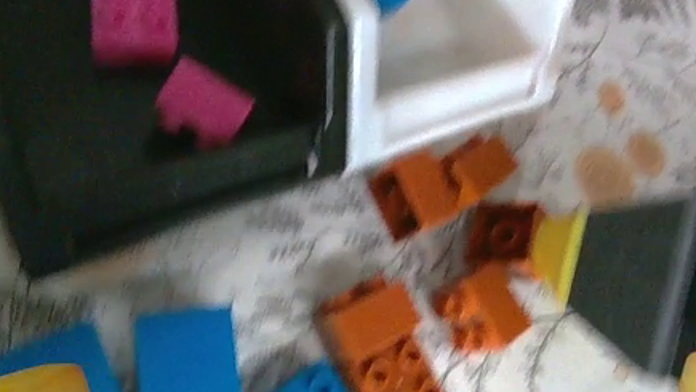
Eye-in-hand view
> The blue brick at pixel <186, 368> never gets reached by a sideways scan starting at the image centre if the scan goes which way, right or left? Format: JSON
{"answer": "right"}
> Which direction, right or left, would you tug the magenta brick at pixel <197, 101> to get it farther from the middle of the image? Format: JSON
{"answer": "left"}
> Cropping away the upper part of the picture bit by bit, which of the magenta brick at pixel <197, 101> or the blue brick at pixel <186, 368> is the last to remain? Format: JSON
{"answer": "the blue brick"}
